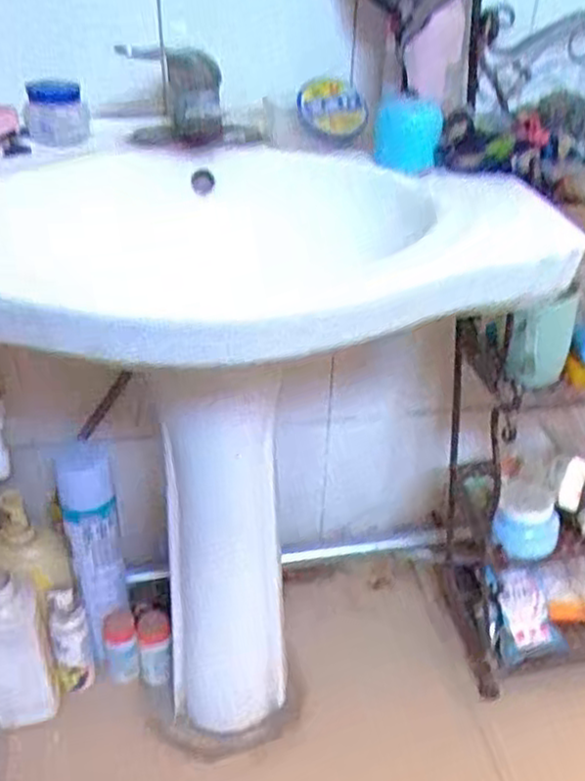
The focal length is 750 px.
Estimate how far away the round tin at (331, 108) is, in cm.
77.5
